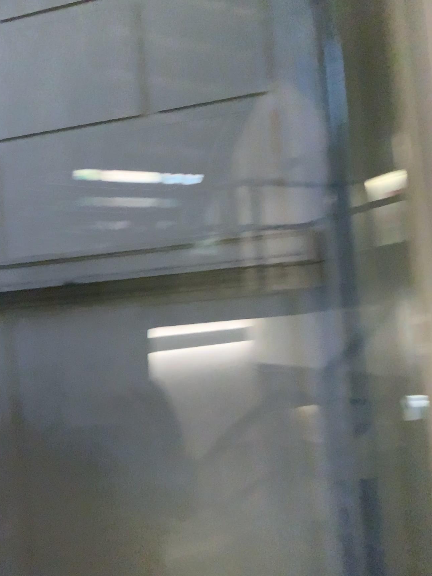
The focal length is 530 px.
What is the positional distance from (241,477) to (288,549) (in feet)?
0.75

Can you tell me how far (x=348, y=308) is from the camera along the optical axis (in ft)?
4.76

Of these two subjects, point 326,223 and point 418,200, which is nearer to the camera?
point 418,200

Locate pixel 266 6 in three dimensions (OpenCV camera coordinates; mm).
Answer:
(149, -833, 1560)

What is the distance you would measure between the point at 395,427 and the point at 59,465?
101 centimetres

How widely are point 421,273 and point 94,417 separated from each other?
1.19m

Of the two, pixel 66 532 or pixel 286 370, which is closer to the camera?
pixel 286 370

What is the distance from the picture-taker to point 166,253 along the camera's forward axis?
5.11 feet

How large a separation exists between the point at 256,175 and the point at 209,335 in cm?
49

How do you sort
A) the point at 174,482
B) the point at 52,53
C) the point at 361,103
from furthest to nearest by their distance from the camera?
the point at 52,53, the point at 174,482, the point at 361,103

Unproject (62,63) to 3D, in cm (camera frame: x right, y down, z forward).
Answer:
(-49, -72, 168)

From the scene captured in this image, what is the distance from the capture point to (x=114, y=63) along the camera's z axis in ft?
5.39

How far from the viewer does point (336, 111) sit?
1432 mm

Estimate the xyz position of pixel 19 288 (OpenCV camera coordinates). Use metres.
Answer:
(-0.59, 0.00, 1.59)

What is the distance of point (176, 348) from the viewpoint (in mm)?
1585

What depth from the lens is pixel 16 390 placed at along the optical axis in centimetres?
168

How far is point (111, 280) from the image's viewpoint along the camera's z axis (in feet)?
5.31

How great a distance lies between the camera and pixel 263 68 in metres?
1.59

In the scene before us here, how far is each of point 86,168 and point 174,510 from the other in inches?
41.9

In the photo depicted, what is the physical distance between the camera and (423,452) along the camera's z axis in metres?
1.28

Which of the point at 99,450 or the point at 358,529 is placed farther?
the point at 99,450

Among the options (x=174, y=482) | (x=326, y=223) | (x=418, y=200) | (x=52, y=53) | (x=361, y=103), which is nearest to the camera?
(x=418, y=200)

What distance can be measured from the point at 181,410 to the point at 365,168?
859mm
